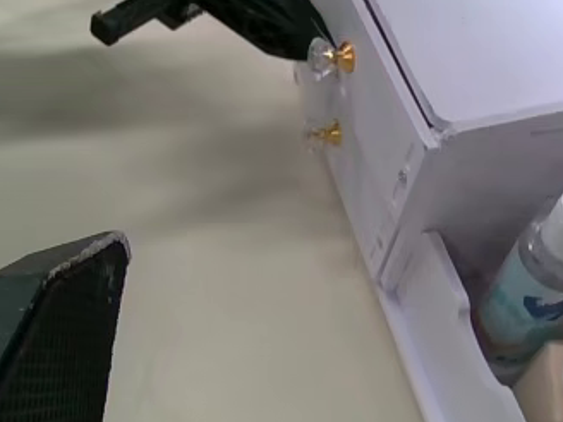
What's the depth of pixel (301, 131) in this frame in mm? No need to be exact. Leave out the unit.
Answer: 390
how far apart pixel (459, 196) and pixel (301, 131)
(in mm) No need to be exact. Leave out the unit.
Answer: 143
Based on this photo, what's the distance between pixel (443, 357) and pixel (388, 330) in mm? No need to be exact. Leave out the unit.
Answer: 53
170 mm — is pixel (459, 196) closer than that to the camera? True or false?
Answer: False
Report the depth value at pixel (388, 330). (in mm) No need to be exact. Leave out the unit.
Answer: 325
Pixel (337, 71) to pixel (354, 35), how far in mm? No need to be exact. Leave out the unit.
Answer: 26
From the camera, how far is pixel (443, 357) in mm? No need to be exact. Leave out the unit.
Answer: 274
From this vantage point, how far off is pixel (354, 35) in mm? No need to be exact. Leave out the unit.
Answer: 294
